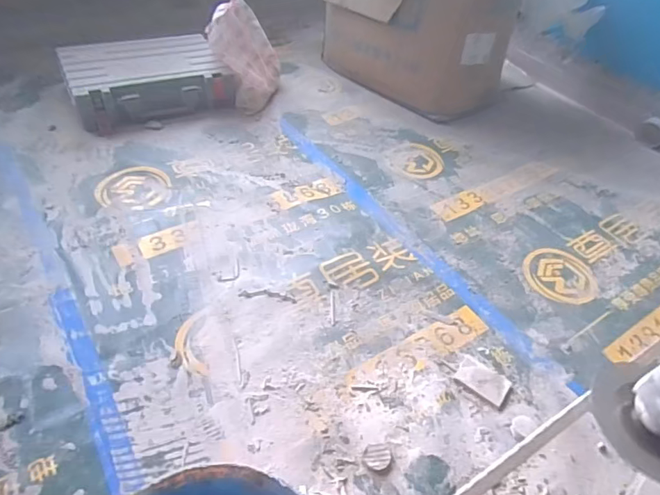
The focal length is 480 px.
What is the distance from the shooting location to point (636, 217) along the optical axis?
1.220 meters

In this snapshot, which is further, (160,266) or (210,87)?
(210,87)

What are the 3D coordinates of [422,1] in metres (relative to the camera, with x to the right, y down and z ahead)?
(0.248, -0.657, 1.281)

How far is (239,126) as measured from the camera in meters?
1.362

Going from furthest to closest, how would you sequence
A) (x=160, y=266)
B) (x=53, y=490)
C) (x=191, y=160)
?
(x=191, y=160) > (x=160, y=266) > (x=53, y=490)

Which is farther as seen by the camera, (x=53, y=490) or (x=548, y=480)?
(x=548, y=480)

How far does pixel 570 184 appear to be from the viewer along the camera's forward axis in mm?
1294

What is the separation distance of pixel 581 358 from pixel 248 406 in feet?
2.043

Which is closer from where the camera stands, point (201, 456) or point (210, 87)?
point (201, 456)

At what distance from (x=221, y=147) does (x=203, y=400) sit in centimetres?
73.1

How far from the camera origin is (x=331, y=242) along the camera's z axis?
3.476 feet

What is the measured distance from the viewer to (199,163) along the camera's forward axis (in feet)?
3.997

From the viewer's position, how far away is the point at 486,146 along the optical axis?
4.630 ft

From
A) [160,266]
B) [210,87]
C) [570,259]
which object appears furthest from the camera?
[210,87]

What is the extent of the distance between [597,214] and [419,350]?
26.53 inches

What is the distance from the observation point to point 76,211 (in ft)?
3.534

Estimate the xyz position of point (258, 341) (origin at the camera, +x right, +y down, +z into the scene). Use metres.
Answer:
(-0.128, 0.170, 0.864)

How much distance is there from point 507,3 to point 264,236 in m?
0.939

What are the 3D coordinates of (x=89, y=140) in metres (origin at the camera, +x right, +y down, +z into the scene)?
(-0.627, -0.279, 1.252)

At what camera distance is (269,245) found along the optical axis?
1.036 meters

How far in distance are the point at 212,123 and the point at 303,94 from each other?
0.315 meters

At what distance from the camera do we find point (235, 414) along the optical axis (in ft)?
2.500

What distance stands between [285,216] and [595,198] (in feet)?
2.684
